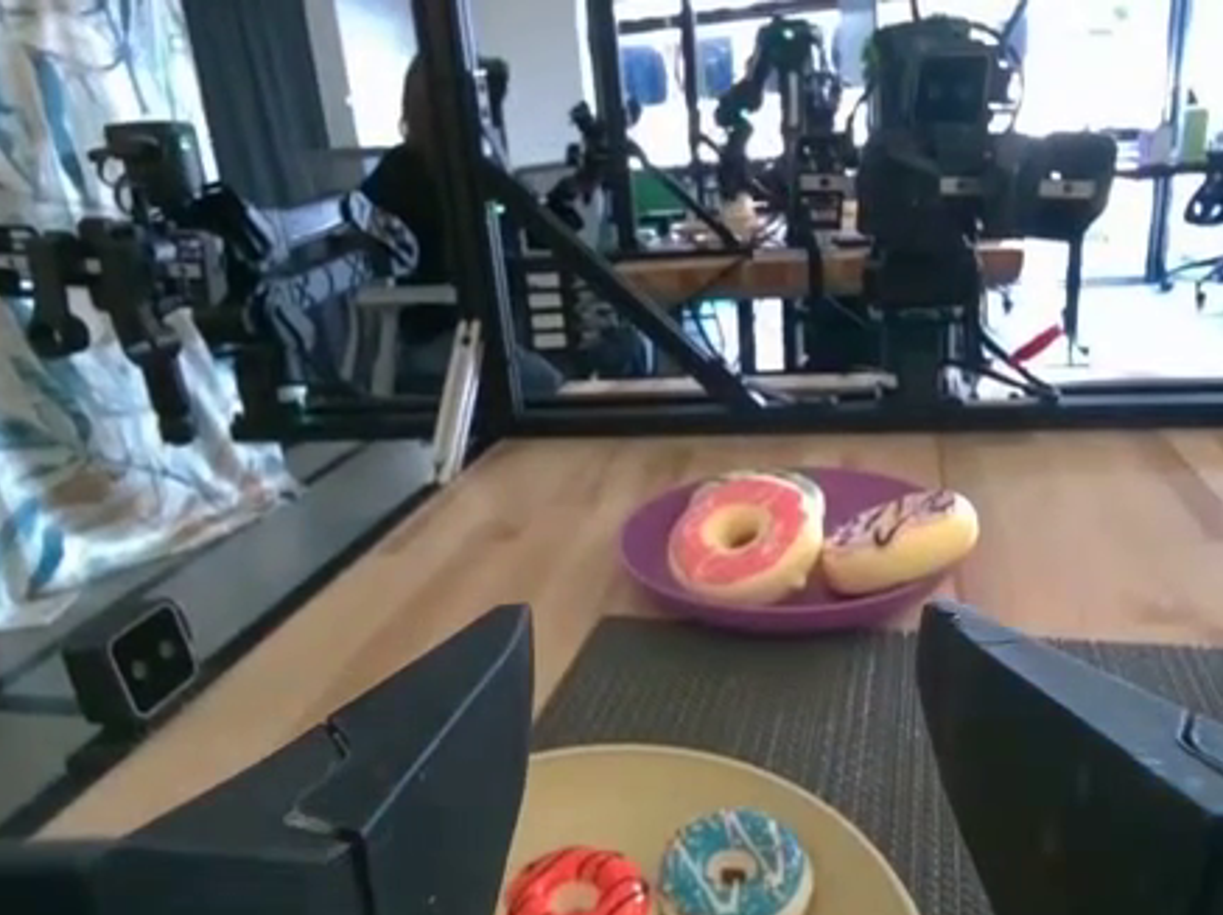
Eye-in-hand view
> How broad is the larger donut at (x=748, y=535), in centimeters?
8.1 cm
> Depth to the larger donut at (x=748, y=535), please. Use centimeters.
49.6 cm
> Looking at this photo, what's the depth of the yellow plate, in centimeters?
33.4 cm
